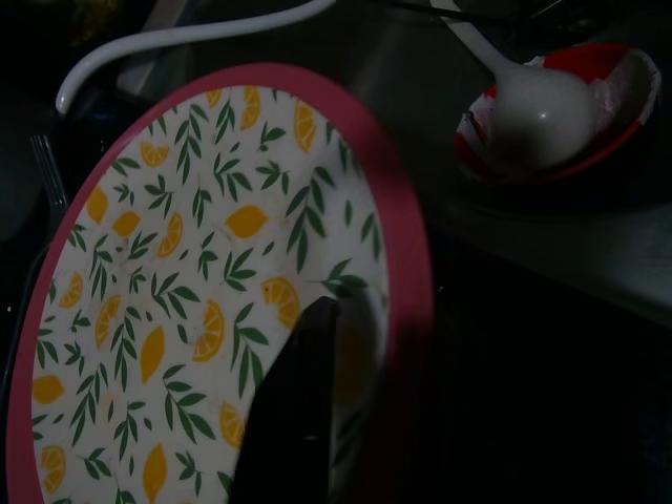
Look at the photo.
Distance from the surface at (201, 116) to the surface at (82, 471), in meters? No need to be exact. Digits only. 0.15
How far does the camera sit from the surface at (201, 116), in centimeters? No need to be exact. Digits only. 18
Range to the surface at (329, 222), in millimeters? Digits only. 123
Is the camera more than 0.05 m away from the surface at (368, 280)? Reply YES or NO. YES
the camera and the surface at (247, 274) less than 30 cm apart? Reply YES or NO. YES
